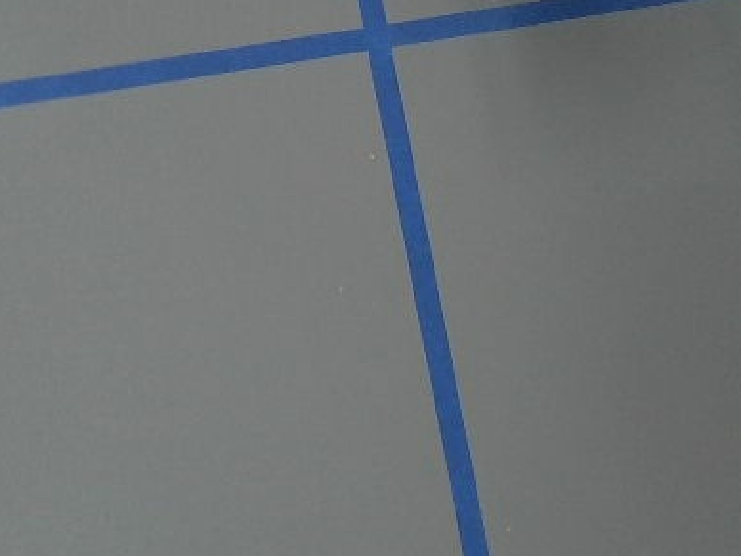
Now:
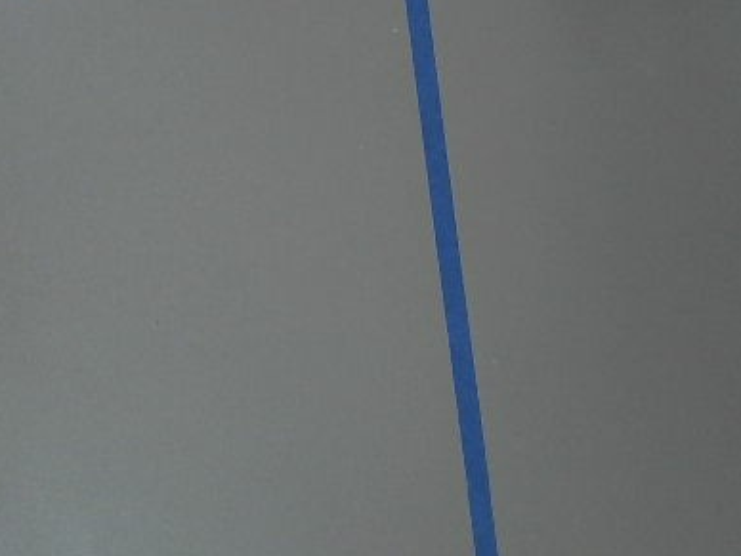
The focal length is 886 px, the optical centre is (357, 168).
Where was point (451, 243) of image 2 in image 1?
[450, 393]
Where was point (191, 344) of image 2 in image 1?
[152, 540]
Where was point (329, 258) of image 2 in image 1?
[312, 422]
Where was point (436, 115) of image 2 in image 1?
[423, 248]
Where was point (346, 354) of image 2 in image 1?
[338, 535]
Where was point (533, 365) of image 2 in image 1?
[552, 529]
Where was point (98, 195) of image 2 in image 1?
[32, 366]
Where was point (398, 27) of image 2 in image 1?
[375, 153]
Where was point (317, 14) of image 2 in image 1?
[284, 141]
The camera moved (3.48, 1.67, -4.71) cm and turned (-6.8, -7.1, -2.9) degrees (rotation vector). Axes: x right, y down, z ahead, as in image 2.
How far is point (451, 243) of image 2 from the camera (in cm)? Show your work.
Same point in image 1: (450, 393)
Lens distortion: small
Without the rotation = (450, 393) rotated by (6.8, 7.1, 2.9) degrees = (551, 294)
Parallax in x = 551 − 451 = 100 px
Pixels from centre = 551 − 357 = 194 px
Depth = (focal length × move right − pixels from centre × move ahead) / parallax = (886 × 3.48 − 194 × (-4.71)) / 100 = (3083.28 − (-913.74)) / 100 = 3997.02 / 100 = 40.0 cm
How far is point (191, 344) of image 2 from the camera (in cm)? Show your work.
Same point in image 1: (152, 540)
Lens distortion: small
Without the rotation = (152, 540) rotated by (6.8, 7.1, 2.9) degrees = (256, 408)
Parallax in x = 256 − 191 = 65 px
Pixels from centre = 256 − 357 = -101 px
Depth = (focal length × move right − pixels from centre × move ahead) / parallax = (886 × 3.48 − (-101) × (-4.71)) / 65 = (3083.28 − 475.71) / 65 = 2607.57 / 65 = 40.1 cm
